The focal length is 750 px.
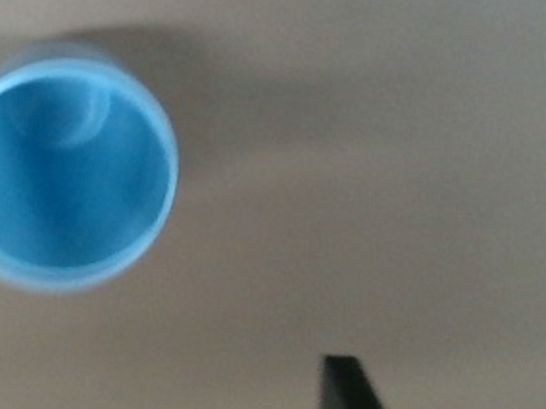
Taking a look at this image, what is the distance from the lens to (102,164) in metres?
0.334

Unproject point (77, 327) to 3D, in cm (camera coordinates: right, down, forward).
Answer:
(-10.1, 6.3, 38.4)

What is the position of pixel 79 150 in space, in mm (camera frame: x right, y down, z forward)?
(-90, -25, 340)

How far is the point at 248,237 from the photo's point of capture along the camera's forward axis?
38.7 centimetres

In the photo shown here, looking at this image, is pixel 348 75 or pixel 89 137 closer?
pixel 89 137

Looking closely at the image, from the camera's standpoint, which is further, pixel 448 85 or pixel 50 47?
pixel 448 85

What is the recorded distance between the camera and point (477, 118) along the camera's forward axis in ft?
1.289

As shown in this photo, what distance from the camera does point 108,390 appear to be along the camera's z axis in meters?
0.404

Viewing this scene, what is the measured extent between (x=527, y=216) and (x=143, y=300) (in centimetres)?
21.1

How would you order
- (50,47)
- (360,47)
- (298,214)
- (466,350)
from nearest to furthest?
1. (50,47)
2. (360,47)
3. (298,214)
4. (466,350)

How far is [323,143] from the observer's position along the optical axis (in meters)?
0.376

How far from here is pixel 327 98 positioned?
0.367m

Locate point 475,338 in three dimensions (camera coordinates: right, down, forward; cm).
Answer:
(11.3, 7.4, 45.1)

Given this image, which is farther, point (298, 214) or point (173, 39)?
point (298, 214)

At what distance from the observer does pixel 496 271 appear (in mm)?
435

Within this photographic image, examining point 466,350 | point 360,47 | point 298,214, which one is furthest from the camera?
point 466,350

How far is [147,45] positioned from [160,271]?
0.388 ft

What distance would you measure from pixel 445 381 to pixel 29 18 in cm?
30.9

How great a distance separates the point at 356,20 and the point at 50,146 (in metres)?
0.156

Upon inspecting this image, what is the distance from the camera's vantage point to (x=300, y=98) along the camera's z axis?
363 mm

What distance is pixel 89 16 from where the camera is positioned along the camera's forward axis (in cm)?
32.0

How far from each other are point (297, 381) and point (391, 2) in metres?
0.212

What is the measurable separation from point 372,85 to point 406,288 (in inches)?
4.70
